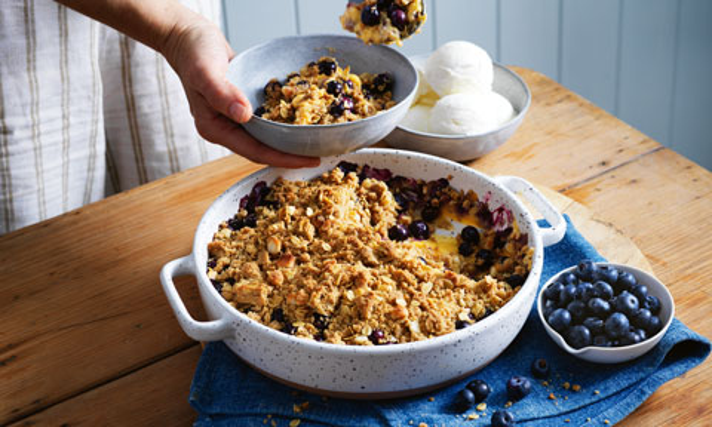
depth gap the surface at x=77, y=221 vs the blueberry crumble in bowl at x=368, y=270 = 7 in
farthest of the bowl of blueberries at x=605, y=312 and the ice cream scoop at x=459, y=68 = the ice cream scoop
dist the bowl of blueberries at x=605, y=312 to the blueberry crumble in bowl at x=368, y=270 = 7 in
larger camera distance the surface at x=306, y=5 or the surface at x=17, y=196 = the surface at x=306, y=5
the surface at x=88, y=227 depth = 39 in
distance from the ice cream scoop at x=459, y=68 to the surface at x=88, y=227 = 15 in
